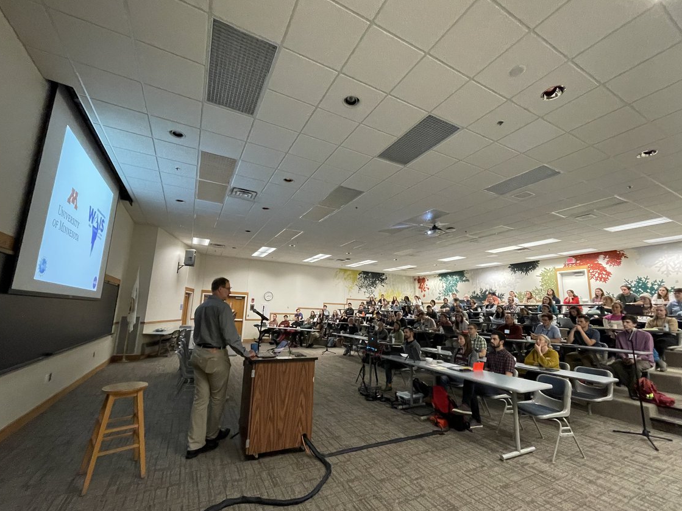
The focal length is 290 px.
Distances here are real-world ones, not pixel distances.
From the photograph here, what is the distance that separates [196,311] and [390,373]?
3.78m

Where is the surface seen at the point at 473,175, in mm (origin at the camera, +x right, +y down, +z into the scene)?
(2204, -1324, 4704)

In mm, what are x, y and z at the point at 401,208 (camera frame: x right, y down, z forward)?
(1355, -1027, 6297)

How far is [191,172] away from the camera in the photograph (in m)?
4.98

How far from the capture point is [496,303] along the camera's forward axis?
11882mm

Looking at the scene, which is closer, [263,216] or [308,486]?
[308,486]

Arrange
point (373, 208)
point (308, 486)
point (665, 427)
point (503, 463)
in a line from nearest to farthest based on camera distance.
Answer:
1. point (308, 486)
2. point (503, 463)
3. point (665, 427)
4. point (373, 208)

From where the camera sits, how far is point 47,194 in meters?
3.06

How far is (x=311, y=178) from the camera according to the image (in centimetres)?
501

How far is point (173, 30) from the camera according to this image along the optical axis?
245cm

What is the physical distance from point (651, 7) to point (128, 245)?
9903 mm

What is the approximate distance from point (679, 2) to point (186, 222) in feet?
29.2

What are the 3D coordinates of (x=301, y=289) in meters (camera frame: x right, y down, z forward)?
(-1.98, 1.77, 14.71)

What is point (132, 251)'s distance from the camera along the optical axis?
26.3 feet

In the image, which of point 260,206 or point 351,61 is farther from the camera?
point 260,206

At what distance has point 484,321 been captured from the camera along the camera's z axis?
7.82 metres

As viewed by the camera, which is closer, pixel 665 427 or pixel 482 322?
pixel 665 427

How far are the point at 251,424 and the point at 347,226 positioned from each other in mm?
5610

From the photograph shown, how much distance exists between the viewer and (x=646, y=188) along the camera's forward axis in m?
4.92

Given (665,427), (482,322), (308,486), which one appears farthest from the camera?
(482,322)

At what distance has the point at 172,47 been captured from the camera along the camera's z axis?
262 cm

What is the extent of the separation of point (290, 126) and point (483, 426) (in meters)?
4.64

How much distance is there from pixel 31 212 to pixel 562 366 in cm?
751
